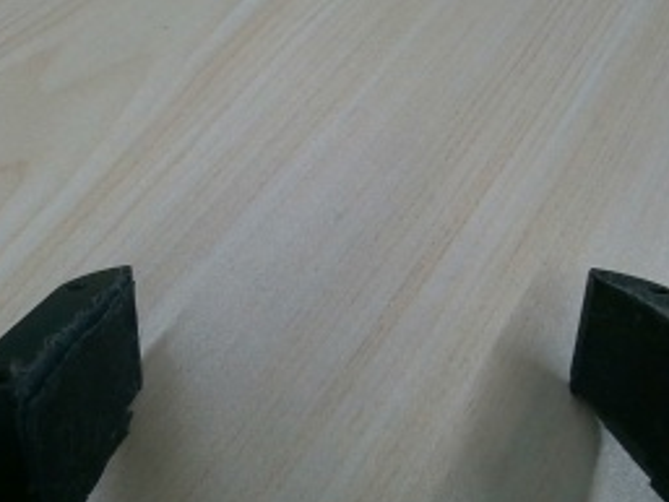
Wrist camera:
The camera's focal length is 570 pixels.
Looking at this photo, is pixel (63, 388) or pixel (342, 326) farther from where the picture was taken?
pixel (342, 326)
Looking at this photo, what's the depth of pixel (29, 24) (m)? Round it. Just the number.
0.15
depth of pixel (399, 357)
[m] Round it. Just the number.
0.11
